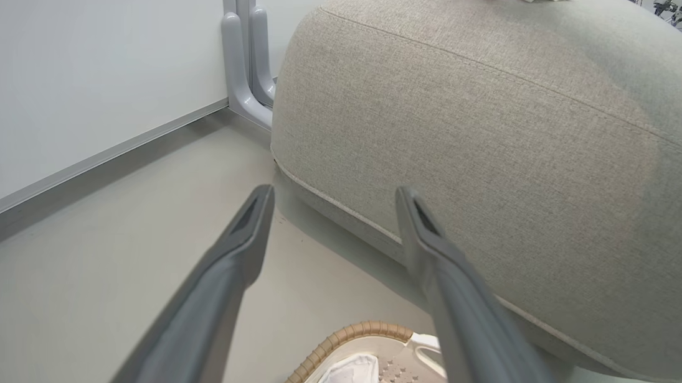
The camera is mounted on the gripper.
(1) Distance, the point at <640, 48> to the seat at <519, 152> (inches)? Leave out the unit.
Solution: 6.6
(2) Is a grey post visible? True or false?
Solution: true
(3) Quick one: depth of the point at <78, 359> (inches)? Leave out the unit.
Solution: 11.8
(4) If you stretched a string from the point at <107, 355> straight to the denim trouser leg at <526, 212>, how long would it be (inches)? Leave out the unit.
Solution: not in view
(5) Guess how far the point at <180, 8> is from the lens. Answer in inches. Leave out the unit.
Solution: 16.4
